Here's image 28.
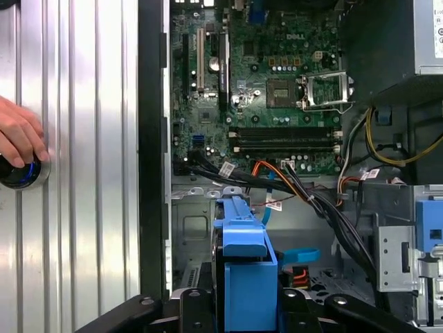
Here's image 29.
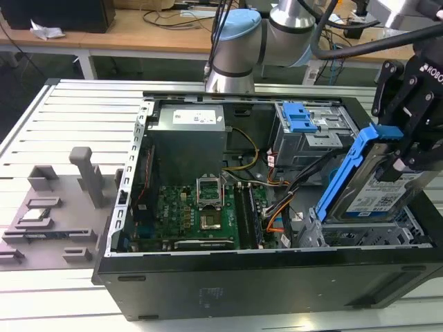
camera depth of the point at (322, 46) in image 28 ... 40.5 centimeters
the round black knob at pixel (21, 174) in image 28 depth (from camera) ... 37.7 centimeters
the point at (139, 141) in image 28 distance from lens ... 23.9 centimeters
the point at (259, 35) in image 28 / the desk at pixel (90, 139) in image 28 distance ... 29.8 centimeters
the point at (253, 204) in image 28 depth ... 41.4 centimeters
